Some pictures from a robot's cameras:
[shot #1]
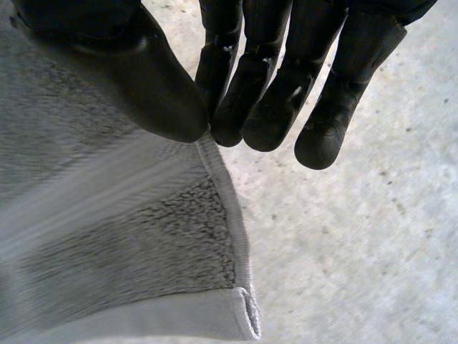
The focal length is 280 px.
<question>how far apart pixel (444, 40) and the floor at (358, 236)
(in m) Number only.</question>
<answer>0.546</answer>
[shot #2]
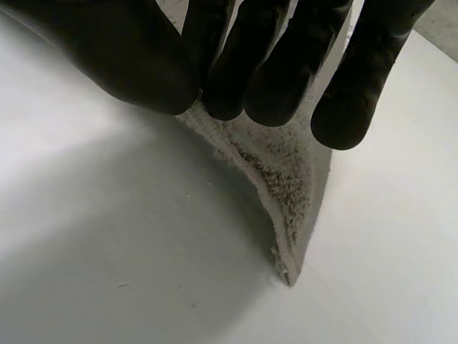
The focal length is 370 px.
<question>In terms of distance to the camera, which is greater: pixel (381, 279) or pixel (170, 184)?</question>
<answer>pixel (381, 279)</answer>
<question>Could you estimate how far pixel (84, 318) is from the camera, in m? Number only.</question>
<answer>0.109</answer>
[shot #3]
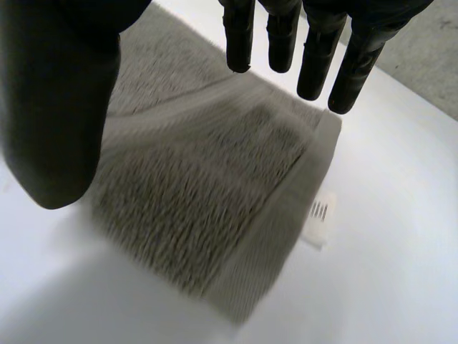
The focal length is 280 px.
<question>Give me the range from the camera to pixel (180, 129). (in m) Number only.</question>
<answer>0.189</answer>
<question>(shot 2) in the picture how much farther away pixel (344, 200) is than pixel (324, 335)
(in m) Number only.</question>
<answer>0.058</answer>
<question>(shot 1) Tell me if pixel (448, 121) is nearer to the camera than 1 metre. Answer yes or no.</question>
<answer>yes</answer>
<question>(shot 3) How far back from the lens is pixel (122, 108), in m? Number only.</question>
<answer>0.183</answer>
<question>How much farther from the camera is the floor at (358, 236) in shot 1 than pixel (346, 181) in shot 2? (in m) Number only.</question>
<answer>0.352</answer>
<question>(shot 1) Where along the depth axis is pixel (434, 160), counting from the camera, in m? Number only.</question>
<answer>0.609</answer>
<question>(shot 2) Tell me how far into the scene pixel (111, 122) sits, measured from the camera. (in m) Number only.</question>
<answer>0.157</answer>
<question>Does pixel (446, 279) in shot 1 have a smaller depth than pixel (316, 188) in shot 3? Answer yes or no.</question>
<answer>no</answer>
